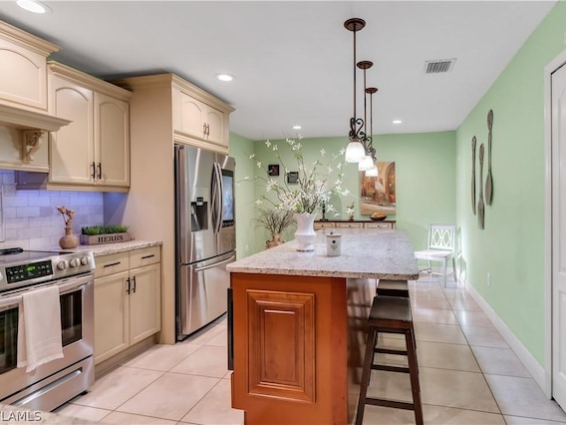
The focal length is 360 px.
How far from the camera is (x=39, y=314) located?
2.18m

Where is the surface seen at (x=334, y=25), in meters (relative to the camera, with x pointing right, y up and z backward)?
(0.36, 1.32, -2.54)

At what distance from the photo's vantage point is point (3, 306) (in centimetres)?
203

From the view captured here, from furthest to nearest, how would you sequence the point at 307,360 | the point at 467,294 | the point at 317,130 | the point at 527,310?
the point at 317,130
the point at 467,294
the point at 527,310
the point at 307,360

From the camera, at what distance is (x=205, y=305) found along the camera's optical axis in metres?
3.69

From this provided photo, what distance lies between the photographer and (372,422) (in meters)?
2.14

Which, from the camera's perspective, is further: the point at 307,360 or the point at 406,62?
the point at 406,62

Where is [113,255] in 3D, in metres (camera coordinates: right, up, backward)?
(-1.34, -0.34, -2.88)

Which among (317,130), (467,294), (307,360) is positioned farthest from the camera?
(317,130)

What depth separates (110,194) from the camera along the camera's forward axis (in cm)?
358

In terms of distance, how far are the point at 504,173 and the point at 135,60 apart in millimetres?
3431

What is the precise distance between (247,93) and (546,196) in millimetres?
2999

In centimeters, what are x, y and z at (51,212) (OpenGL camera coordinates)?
(-193, 0, -304)

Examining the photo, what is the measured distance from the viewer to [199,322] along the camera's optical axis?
3610 millimetres

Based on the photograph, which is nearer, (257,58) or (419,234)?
(257,58)

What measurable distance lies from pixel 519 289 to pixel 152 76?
3.69m

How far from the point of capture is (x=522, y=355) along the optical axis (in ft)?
9.31

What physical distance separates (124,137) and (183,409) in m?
2.43

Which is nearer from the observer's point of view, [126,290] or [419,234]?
[126,290]

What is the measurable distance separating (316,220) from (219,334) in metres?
3.34

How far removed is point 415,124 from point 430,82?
2083 millimetres

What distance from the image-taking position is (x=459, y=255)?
19.1ft

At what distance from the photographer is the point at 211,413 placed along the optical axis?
89.1 inches
